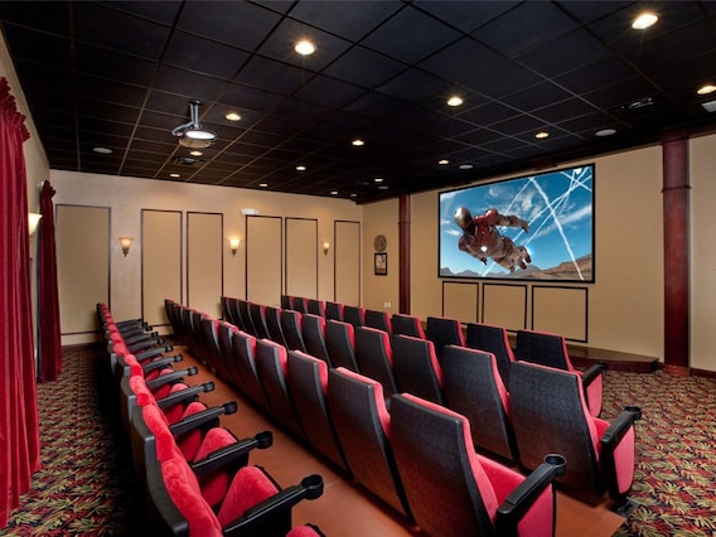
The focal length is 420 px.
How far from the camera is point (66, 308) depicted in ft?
24.8

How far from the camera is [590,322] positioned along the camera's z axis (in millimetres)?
6629

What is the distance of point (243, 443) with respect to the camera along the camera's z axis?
1886 mm

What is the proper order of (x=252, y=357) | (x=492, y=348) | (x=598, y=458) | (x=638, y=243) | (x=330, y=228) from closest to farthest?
(x=598, y=458) → (x=252, y=357) → (x=492, y=348) → (x=638, y=243) → (x=330, y=228)

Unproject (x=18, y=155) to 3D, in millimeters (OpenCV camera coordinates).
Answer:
(-2437, -809, 2969)

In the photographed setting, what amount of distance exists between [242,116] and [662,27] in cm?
416

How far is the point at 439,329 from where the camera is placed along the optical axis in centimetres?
480

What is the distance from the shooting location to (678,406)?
4268mm

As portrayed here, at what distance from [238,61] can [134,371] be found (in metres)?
2.76

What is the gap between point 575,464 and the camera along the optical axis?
2416 millimetres

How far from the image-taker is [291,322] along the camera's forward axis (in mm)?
5208

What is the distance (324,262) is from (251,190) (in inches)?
100

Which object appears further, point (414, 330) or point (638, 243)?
point (638, 243)

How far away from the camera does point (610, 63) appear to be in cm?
377

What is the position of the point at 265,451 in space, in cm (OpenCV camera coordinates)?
(-73, 144, 325)

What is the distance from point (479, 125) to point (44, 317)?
20.2ft

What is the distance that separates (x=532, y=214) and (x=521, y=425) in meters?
5.54

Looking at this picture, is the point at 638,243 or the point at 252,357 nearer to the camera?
the point at 252,357

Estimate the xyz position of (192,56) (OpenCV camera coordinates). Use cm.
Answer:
(-143, -183, 357)

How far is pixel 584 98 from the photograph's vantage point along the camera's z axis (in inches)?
180

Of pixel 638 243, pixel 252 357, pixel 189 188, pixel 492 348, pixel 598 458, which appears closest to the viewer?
pixel 598 458

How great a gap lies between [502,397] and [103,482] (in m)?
2.76

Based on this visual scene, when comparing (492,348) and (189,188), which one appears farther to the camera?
(189,188)
